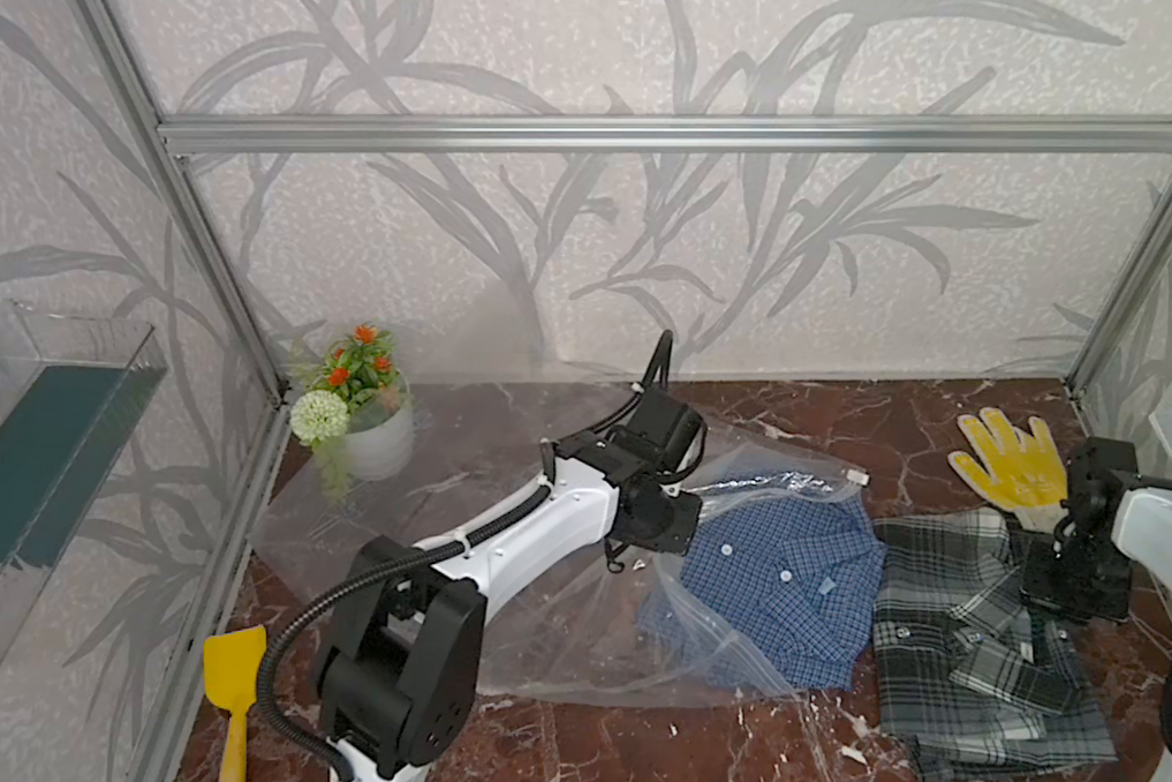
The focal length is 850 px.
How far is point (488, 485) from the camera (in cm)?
111.6
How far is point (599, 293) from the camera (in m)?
1.16
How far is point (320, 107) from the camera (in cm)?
95.3
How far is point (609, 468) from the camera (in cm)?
68.8
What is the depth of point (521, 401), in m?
1.21
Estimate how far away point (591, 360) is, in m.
1.23
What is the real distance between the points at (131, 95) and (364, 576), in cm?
70.9
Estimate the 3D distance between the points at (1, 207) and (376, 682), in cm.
58.6
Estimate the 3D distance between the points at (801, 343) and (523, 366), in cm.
40.6
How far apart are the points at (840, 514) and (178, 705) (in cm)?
79.1
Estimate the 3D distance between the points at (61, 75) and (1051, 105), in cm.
104.1
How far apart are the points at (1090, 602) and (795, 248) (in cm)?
55.0
